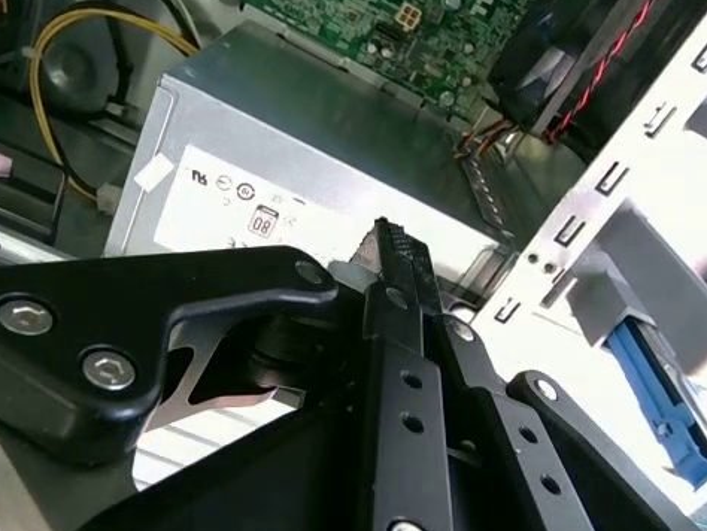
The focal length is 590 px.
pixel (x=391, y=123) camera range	29.2 cm
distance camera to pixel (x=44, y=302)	7.8 cm
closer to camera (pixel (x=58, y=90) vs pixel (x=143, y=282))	Pixel (x=143, y=282)
